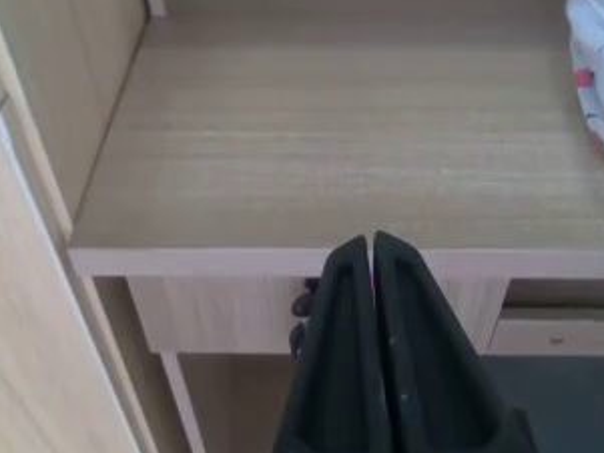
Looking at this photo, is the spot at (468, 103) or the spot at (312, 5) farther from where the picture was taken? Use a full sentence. Out of the spot at (468, 103) and the spot at (312, 5), the one further from the camera is the spot at (312, 5).
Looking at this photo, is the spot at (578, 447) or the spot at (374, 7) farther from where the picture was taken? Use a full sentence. Out of the spot at (578, 447) and the spot at (374, 7), the one further from the camera is the spot at (578, 447).
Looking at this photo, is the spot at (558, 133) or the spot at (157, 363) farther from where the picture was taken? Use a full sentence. Out of the spot at (558, 133) and the spot at (157, 363), the one further from the camera is the spot at (157, 363).
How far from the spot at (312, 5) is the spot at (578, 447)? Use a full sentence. The spot at (312, 5) lies at a distance from the spot at (578, 447) of about 0.795 m.
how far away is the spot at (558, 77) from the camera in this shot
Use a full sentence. The spot at (558, 77) lies at roughly 0.580 m from the camera.
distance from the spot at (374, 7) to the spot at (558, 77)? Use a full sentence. The real-world distance between the spot at (374, 7) and the spot at (558, 77) is approximately 0.191 m.
